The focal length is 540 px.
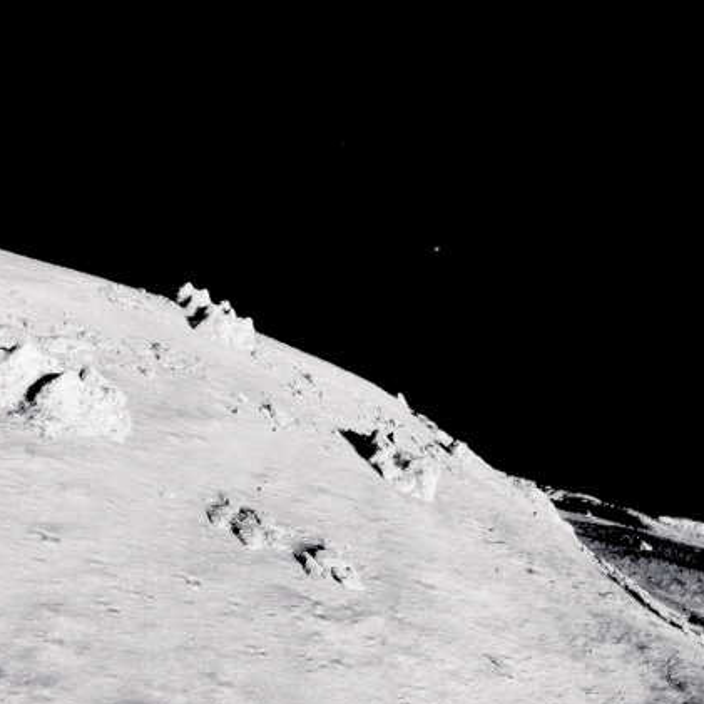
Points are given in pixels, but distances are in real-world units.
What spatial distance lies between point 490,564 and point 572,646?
7020mm

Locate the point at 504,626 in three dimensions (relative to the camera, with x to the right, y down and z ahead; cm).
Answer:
(690, 1260, 2519)

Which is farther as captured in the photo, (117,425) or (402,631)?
(117,425)

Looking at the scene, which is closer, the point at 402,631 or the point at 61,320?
the point at 402,631

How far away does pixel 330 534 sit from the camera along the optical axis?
1001 inches

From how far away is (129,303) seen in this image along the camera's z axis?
45574mm

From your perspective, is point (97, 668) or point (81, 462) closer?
point (97, 668)

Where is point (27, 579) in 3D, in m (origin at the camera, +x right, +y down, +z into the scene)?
(-8.27, 5.79, 13.40)

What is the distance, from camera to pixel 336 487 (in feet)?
104

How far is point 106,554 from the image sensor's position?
15.9 meters

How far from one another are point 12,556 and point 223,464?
13141 mm

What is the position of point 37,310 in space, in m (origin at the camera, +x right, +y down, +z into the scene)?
(-21.07, -2.74, 34.81)

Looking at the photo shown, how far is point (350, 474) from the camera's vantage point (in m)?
35.5

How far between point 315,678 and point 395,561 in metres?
11.6

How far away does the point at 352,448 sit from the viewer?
41267 millimetres

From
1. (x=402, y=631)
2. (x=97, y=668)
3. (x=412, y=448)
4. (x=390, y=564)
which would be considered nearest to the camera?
(x=97, y=668)

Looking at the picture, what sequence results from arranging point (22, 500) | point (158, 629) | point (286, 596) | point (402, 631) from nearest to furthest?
point (158, 629) → point (22, 500) → point (286, 596) → point (402, 631)

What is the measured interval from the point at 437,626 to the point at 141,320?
3303 cm

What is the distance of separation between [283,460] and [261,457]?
5.54ft

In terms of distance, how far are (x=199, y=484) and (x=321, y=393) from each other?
27.7 meters

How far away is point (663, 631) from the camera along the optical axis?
33.8 m

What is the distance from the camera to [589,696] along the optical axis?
2208cm

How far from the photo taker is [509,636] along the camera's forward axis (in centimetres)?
2439
